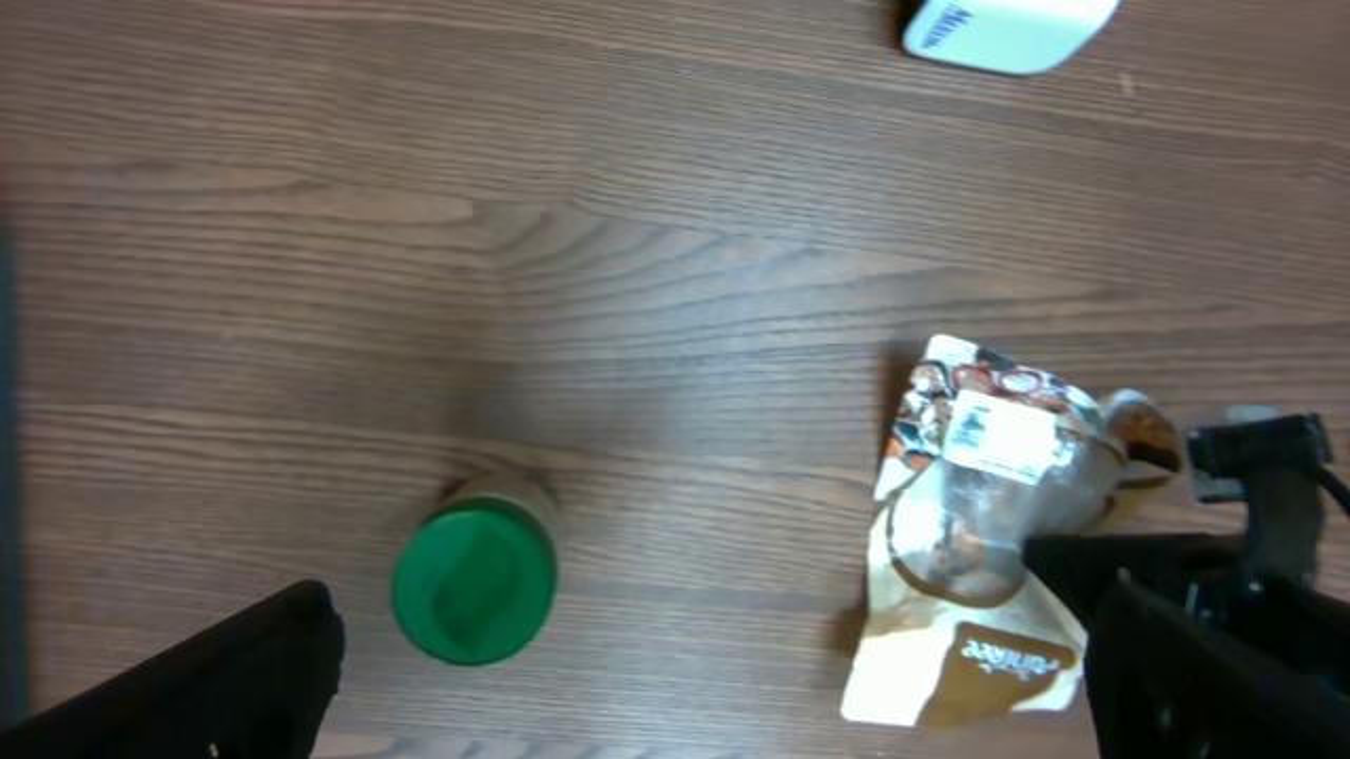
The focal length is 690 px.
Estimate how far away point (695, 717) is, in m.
0.377
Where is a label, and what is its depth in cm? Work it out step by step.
Location: (1000, 441)
Edges: (950, 423), (1056, 452)
Span in the image = √((1056 - 950)² + (452 - 423)²) = 110 px
Real span ≈ 5.8 cm
Depth = focal length × real span / span in the image = 690 × 5.8 / 110 = 36.4 cm
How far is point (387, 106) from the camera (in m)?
0.346
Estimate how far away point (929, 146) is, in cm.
37.8
